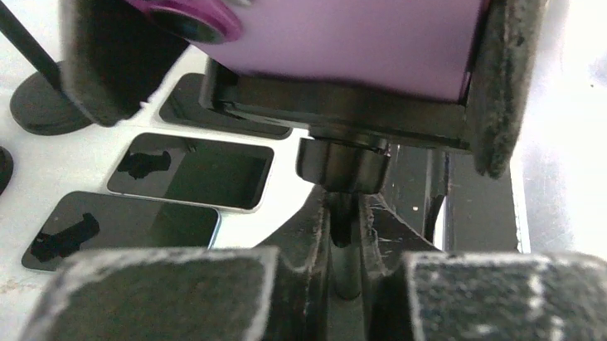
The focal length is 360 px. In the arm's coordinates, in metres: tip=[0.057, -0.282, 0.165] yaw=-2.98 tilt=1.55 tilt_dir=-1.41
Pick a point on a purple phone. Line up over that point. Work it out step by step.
Purple phone: at (357, 12)
Where the gripper would land: (352, 291)
Error right in the image ~ 0.004 m
Error up in the image ~ -0.021 m, ignoring height (the point only appears above the landing spot because of the viewpoint)
Image right, in the arm's axes = (cos(yaw), sin(yaw)) = (cos(-2.98), sin(-2.98)) = (-0.987, -0.161)
Image up, in the arm's axes = (-sin(yaw), cos(yaw)) = (0.161, -0.987)
Move = error right * image right + error up * image up = 0.004 * (-0.987, -0.161) + (-0.021) * (0.161, -0.987) = (-0.007, 0.020) m
Target = tip + move = (0.057, -0.282) + (-0.007, 0.020) = (0.050, -0.262) m
Length of the move = sqrt((-0.007)**2 + 0.020**2) = 0.021 m
Lined up before moving (within 0.02 m)? 0.021 >= 0.02, so no
